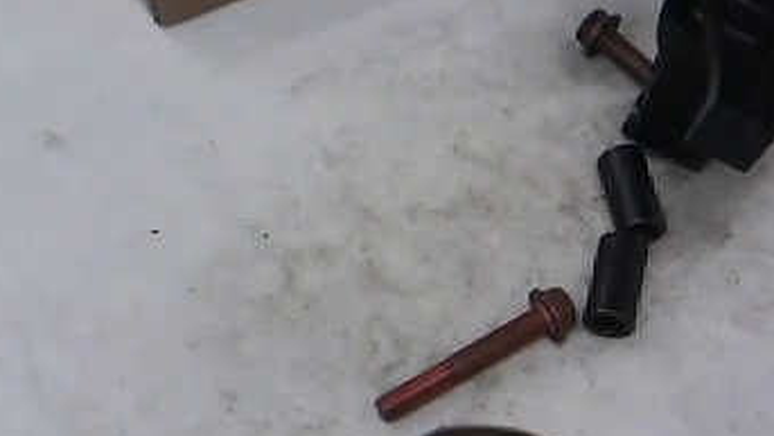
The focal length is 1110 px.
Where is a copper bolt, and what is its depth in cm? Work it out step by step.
Pixel: (551, 317)
Opposite edges: (381, 396), (574, 303)
Size in the image = √((574 - 381)² + (396 - 303)²) = 214 px
Real size ≈ 7.2 cm
Distance from the camera = focal length · real size / size in the image = 1110 · 7.2 / 214 = 37.3 cm
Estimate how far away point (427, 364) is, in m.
0.374
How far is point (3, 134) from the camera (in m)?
0.401
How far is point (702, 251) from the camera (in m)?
0.405
